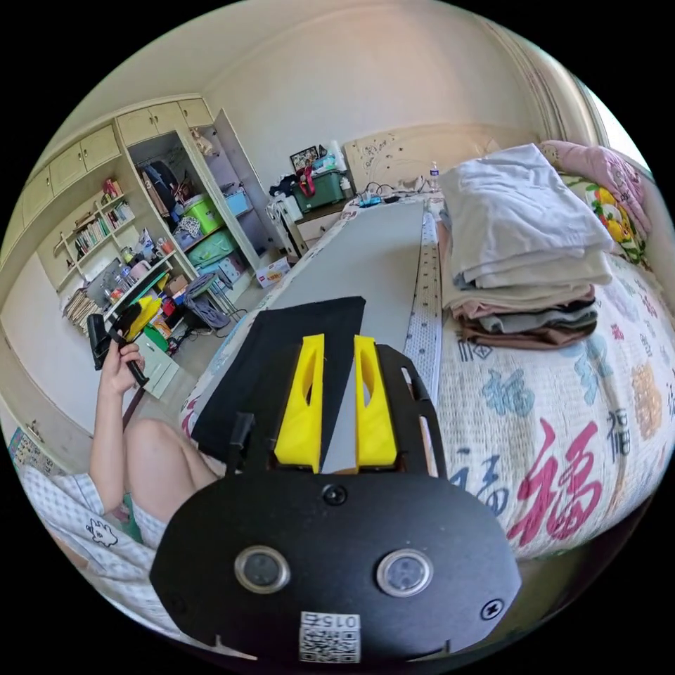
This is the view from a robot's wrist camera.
Q: Looking at this photo, is pixel [482, 469] or pixel [391, 225] farther from where the picture was taken? Format: JSON
A: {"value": "pixel [391, 225]"}
Q: the camera and pixel [377, 222] less than 0.6 metres apart? Format: JSON
A: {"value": false}
Q: Can you see whether pixel [205, 294] or pixel [491, 481] is farther from the camera? Format: JSON
A: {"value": "pixel [205, 294]"}
Q: How far from pixel [391, 225] is pixel [491, 337] (m)? Format: JSON
A: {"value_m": 1.22}
Q: If I'm looking through this camera, how far away is pixel [229, 266] (m)? Format: JSON
A: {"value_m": 3.39}
Q: How much distance separates the camera from pixel [491, 337] (m)? Format: JSON
A: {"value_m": 0.45}
